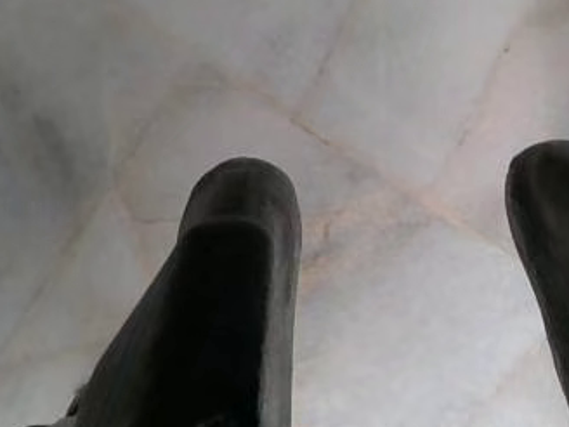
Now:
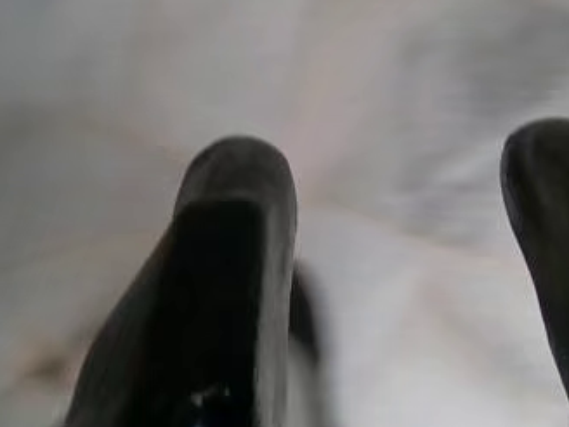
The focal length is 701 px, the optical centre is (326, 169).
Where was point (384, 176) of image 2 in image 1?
hidden
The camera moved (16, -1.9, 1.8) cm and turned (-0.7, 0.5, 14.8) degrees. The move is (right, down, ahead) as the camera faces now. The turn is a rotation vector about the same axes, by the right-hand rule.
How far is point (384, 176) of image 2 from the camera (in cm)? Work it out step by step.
In image 1: hidden, so can't triangulate
Estimated depth ≈ 67.2 cm
